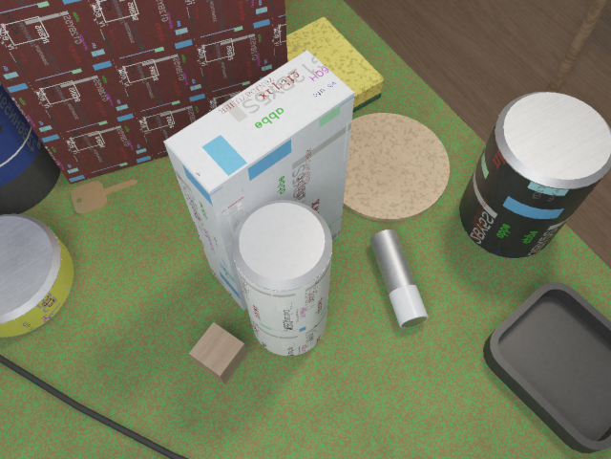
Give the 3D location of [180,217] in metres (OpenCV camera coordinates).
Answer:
(-0.098, -0.009, 0.469)

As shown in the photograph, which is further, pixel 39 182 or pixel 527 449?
pixel 39 182

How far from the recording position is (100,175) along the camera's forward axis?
486mm

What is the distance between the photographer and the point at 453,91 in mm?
1550

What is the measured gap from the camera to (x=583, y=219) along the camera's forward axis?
137.7 centimetres

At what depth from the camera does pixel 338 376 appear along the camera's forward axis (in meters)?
0.412

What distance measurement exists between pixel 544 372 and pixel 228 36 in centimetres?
31.6

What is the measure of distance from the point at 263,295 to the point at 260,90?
10.7cm

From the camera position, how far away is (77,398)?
406mm

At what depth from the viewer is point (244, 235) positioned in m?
0.312

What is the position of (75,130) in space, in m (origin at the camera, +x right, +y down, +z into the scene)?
(-0.167, -0.072, 0.433)

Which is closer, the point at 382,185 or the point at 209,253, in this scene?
the point at 209,253

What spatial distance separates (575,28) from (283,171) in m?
1.618

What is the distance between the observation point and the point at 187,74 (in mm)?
423

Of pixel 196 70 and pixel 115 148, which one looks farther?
pixel 115 148

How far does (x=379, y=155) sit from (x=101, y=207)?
228mm

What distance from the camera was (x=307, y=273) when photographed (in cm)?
30.3
